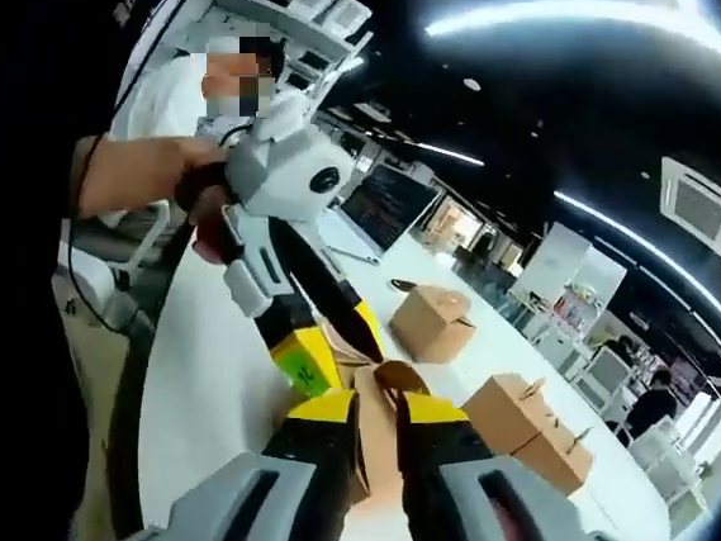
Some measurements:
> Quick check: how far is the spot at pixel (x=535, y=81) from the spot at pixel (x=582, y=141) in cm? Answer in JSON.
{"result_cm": 88.2}
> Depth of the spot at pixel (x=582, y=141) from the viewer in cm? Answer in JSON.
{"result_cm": 192.8}
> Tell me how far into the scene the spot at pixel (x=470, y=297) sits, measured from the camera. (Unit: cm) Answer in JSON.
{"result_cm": 106.0}
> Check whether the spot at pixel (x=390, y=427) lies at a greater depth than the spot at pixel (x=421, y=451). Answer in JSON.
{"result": true}
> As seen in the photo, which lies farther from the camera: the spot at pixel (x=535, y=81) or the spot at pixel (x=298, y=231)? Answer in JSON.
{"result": "spot at pixel (x=535, y=81)"}
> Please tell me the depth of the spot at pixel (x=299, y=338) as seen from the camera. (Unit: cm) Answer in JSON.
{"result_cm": 13.5}
